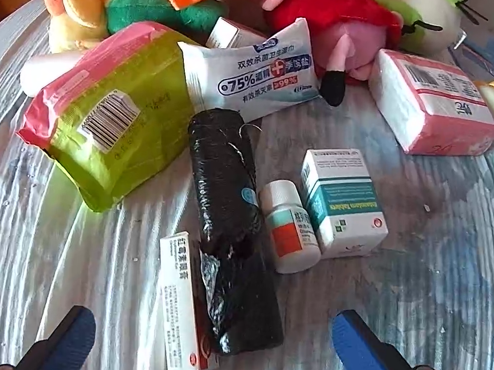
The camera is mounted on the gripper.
A gripper closing on the small bottle needs an opening of about 2.2 centimeters.
Based on the photo, the length of the small bottle is estimated at 4.9 centimeters.
Along the camera's viewing axis, the small bottle is 14.1 centimeters out.
